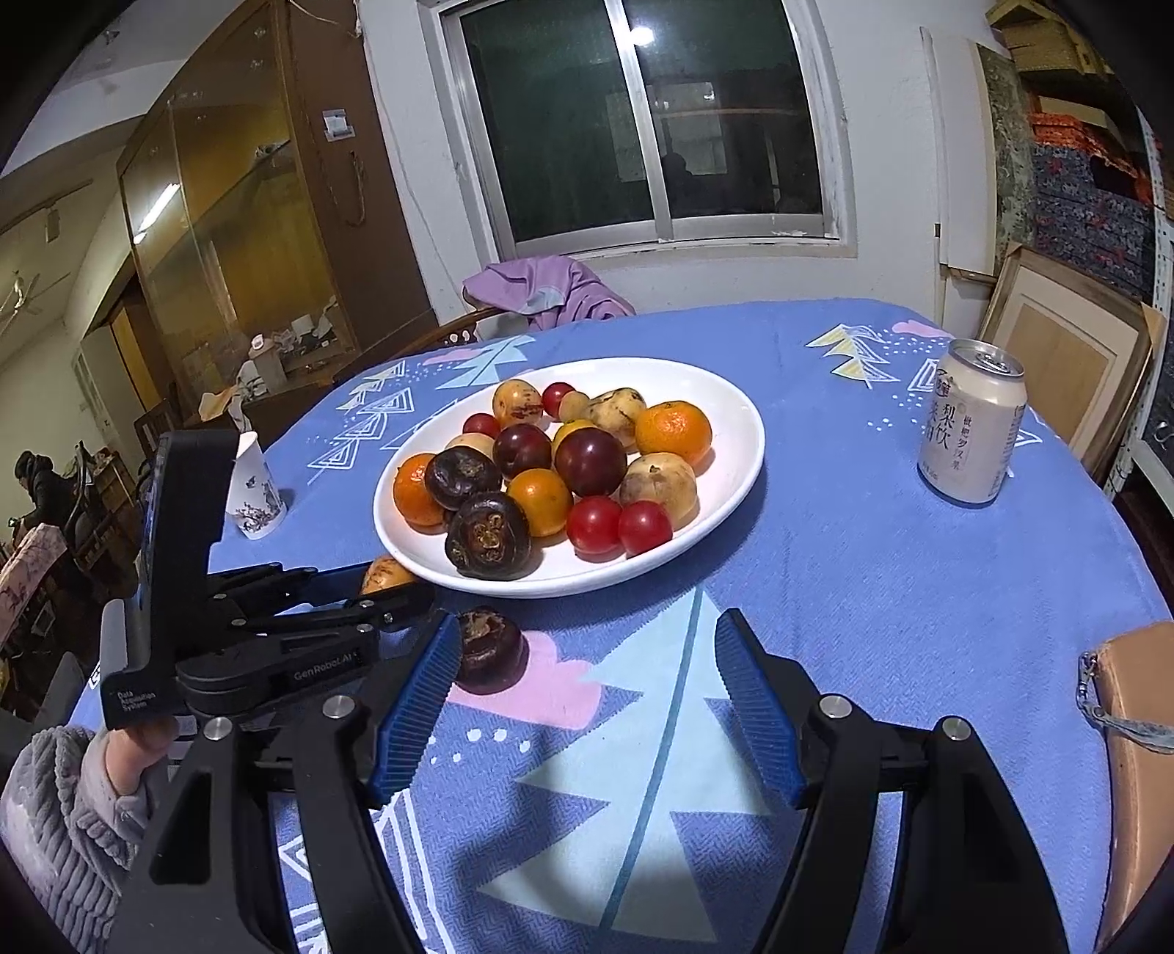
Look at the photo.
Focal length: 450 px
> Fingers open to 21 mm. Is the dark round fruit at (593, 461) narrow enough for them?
Nope.
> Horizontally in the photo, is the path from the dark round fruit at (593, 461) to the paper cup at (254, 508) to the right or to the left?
Left.
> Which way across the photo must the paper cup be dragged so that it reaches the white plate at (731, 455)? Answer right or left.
Right.
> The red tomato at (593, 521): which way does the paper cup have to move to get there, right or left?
Right.
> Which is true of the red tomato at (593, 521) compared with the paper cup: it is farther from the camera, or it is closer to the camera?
Closer.
